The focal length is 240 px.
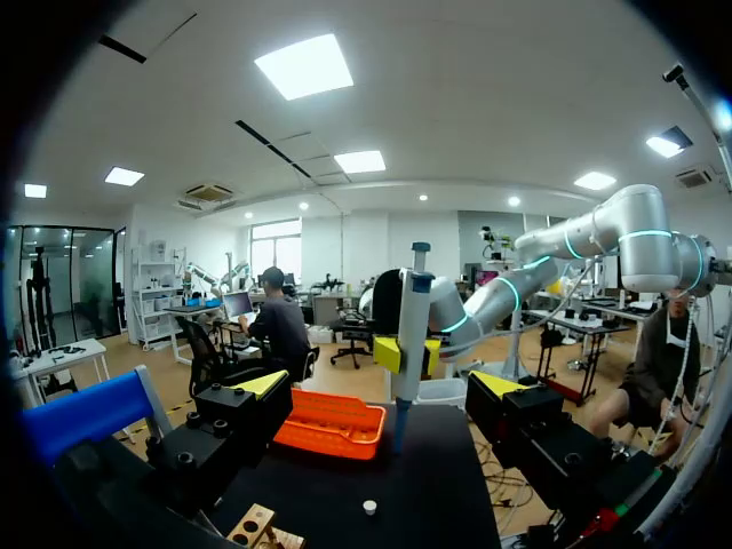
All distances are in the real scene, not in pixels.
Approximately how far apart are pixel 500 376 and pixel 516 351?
0.295 meters

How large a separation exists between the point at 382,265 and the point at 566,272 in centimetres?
427.7

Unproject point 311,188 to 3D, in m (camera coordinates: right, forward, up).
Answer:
(-1.111, 3.778, 1.663)

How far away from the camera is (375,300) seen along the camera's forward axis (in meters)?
0.312

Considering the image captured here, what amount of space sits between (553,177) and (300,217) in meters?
5.385

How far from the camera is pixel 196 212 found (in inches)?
157.02

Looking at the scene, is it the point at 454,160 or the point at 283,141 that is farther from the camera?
the point at 454,160

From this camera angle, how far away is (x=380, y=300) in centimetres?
31.2

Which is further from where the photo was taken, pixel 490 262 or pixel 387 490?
pixel 490 262

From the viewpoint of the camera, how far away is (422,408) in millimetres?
649

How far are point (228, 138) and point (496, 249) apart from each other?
9.904 ft

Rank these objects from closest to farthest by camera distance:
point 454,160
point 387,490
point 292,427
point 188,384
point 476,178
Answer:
1. point 387,490
2. point 292,427
3. point 188,384
4. point 454,160
5. point 476,178

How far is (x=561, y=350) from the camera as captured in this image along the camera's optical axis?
2.830 metres

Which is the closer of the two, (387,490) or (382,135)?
(387,490)

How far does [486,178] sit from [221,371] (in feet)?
13.595

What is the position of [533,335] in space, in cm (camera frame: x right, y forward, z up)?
(286.5, 372.6, -90.9)

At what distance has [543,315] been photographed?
2015 millimetres

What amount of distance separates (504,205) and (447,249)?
1.649 meters

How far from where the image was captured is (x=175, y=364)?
7.552ft

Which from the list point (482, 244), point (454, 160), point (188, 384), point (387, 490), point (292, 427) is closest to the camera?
point (387, 490)

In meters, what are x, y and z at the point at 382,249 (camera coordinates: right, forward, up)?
(0.116, 5.206, 0.782)

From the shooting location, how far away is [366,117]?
6.307 feet

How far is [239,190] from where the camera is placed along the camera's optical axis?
3.451 meters
